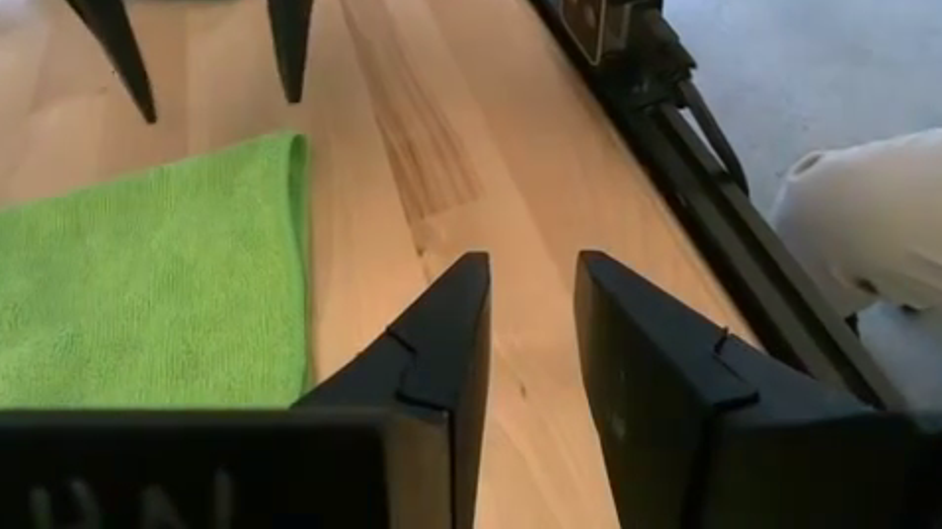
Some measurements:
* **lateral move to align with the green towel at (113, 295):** 0.16 meters to the left
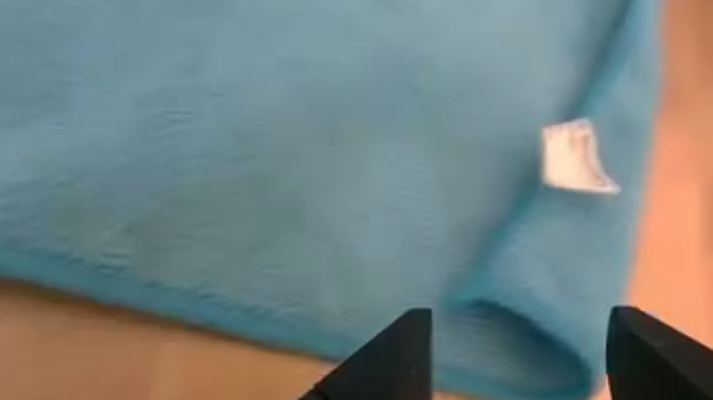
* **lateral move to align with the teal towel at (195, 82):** 0.06 meters to the left
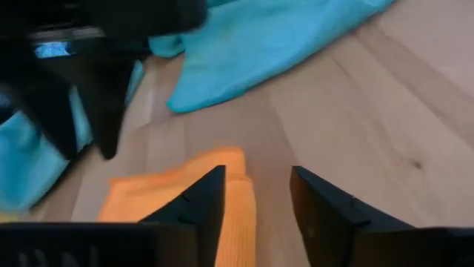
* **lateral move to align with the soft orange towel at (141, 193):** 0.10 meters to the left
